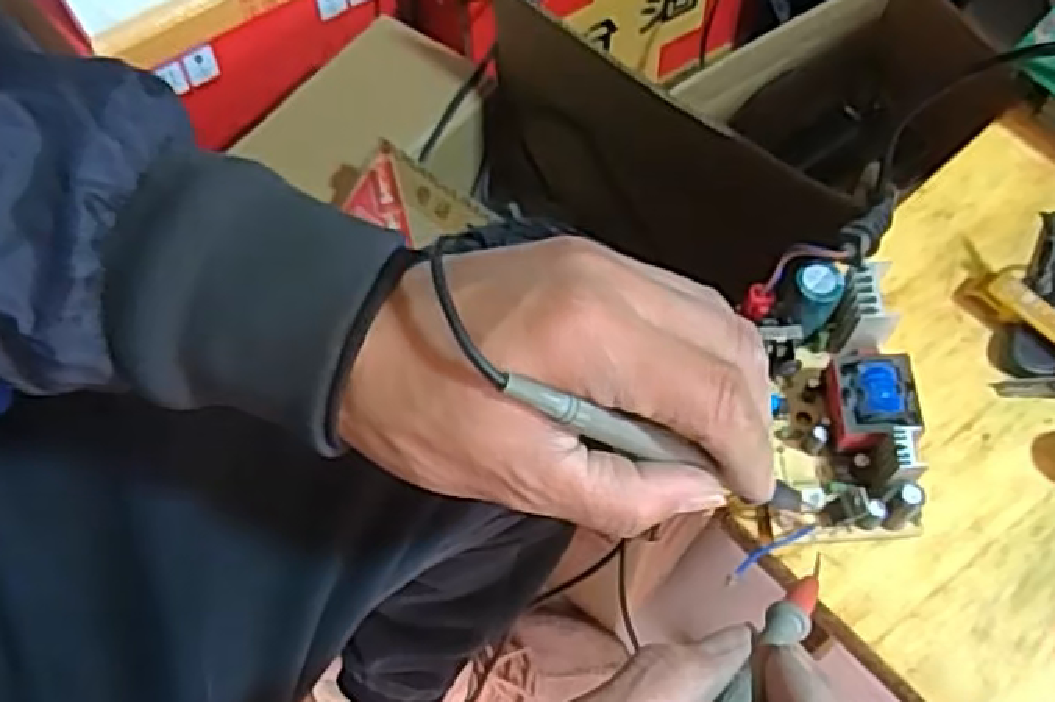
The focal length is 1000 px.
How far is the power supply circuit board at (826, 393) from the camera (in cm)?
36.3
